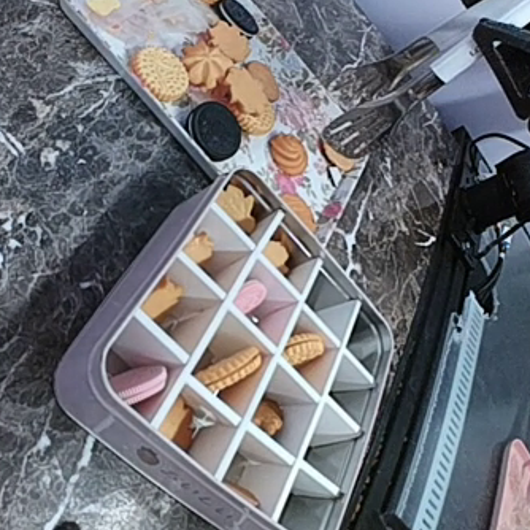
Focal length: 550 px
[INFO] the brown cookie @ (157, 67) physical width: 5 cm
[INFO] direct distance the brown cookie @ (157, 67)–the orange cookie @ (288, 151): 14 cm
